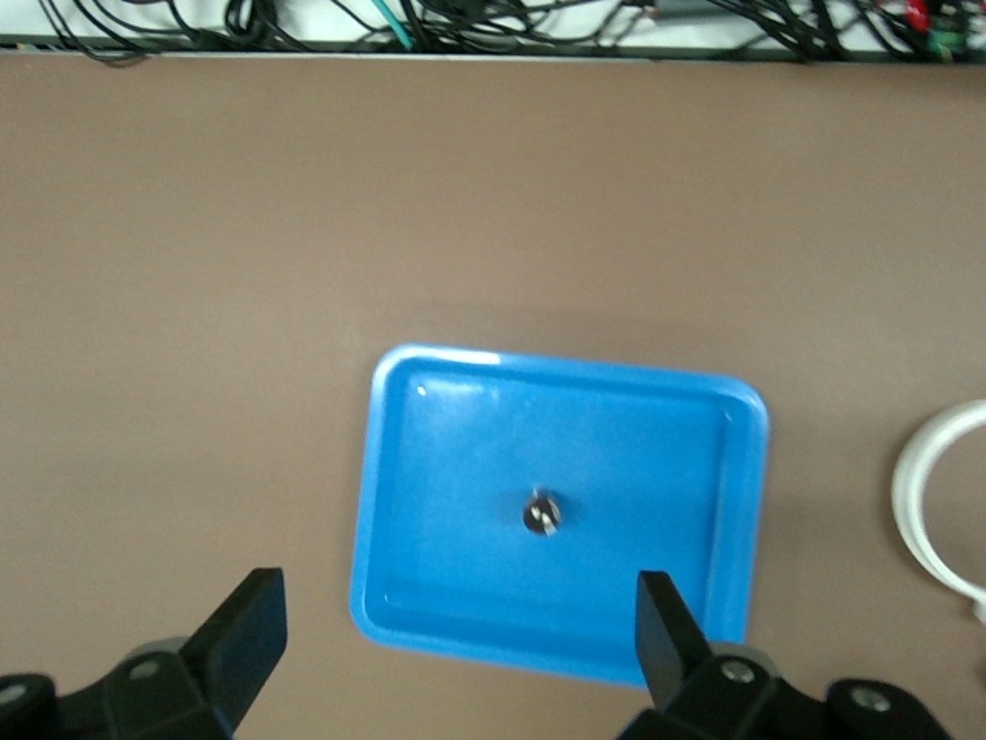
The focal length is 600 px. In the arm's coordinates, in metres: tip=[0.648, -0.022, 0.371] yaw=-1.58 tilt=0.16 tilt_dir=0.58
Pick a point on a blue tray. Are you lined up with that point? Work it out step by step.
Blue tray: at (644, 455)
Spot straight below the gripper: (525, 464)
Gap right in the picture ~ 0.104 m
Gap up in the picture ~ 0.007 m
Picture right, in the arm's axes = (cos(yaw), sin(yaw)) = (cos(-1.58), sin(-1.58)) = (-0.009, -1.000)
Picture up, in the arm's axes = (-sin(yaw), cos(yaw)) = (1.000, -0.009)
Move = gap right * picture right + gap up * picture up = 0.104 * (-0.009, -1.000) + 0.007 * (1.000, -0.009) = (0.006, -0.104) m
Goal = tip + move = (0.648, -0.022) + (0.006, -0.104) = (0.654, -0.126) m
Distance to move = sqrt(0.006**2 + (-0.104)**2) = 0.104 m
Lined up (within 0.02 m)? 0.104 >= 0.02, so no
